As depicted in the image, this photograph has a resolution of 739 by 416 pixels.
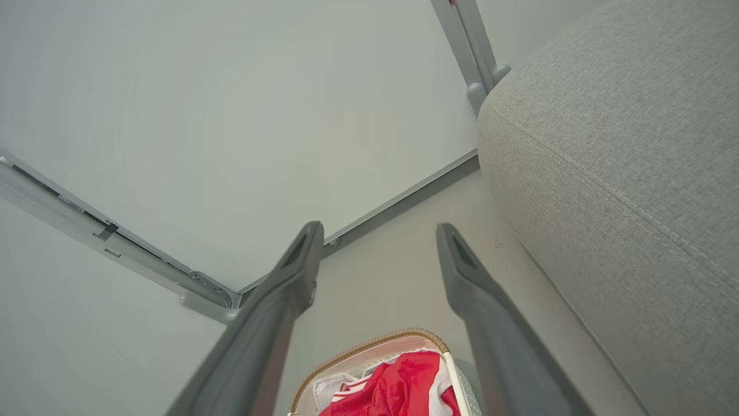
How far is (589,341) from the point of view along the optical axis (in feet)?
1.351

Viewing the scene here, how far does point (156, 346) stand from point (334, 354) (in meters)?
0.424

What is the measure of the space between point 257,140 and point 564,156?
0.609 metres

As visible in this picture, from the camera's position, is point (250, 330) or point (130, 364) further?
point (130, 364)

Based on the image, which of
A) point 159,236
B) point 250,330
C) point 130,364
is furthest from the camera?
point 159,236

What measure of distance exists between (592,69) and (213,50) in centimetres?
61.7

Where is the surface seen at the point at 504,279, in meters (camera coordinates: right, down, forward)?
(0.265, 0.143, 0.550)

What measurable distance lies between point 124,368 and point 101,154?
479mm

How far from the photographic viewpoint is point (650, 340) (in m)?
0.199

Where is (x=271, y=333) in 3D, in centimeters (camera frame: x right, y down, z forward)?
(-2.4, 3.1, 6.8)

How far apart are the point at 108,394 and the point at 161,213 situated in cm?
41.7

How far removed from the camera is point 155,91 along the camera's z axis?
57.1 cm

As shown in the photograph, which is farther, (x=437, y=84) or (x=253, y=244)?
(x=253, y=244)

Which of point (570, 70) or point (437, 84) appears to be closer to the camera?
point (570, 70)

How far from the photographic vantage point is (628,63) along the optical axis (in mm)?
247

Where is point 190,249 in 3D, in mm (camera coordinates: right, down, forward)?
(-529, 129, 829)

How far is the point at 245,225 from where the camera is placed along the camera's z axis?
2.630 feet

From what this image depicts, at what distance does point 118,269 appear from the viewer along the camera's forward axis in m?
0.662

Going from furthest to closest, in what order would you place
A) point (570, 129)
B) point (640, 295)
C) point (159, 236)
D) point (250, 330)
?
point (159, 236) > point (570, 129) > point (640, 295) > point (250, 330)

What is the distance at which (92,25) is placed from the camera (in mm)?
488

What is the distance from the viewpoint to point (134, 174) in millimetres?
670

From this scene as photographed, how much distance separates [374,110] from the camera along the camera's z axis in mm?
654

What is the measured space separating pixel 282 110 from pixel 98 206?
1.825ft
